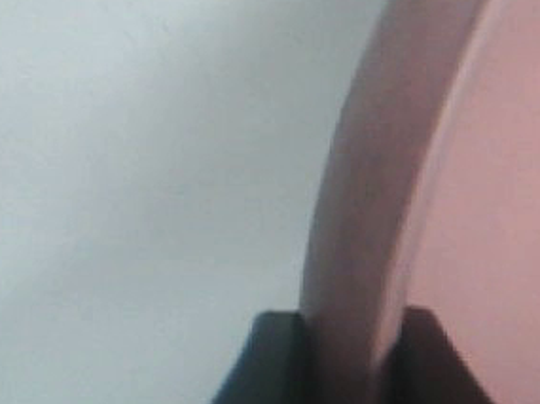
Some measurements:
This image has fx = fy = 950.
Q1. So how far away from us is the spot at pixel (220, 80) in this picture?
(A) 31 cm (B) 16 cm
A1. (A)

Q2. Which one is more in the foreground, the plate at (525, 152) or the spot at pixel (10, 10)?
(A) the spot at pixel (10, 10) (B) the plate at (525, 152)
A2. (B)

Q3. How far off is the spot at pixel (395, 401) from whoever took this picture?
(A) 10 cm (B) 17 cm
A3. (A)

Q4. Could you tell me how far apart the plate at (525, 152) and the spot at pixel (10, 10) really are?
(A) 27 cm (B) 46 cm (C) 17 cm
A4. (C)

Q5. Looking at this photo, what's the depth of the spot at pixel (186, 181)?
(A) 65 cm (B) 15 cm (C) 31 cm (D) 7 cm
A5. (C)

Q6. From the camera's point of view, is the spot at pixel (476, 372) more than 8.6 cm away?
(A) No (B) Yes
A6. (B)

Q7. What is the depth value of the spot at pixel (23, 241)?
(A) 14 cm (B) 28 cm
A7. (B)

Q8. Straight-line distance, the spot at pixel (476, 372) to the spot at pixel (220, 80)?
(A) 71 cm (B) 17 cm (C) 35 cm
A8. (B)

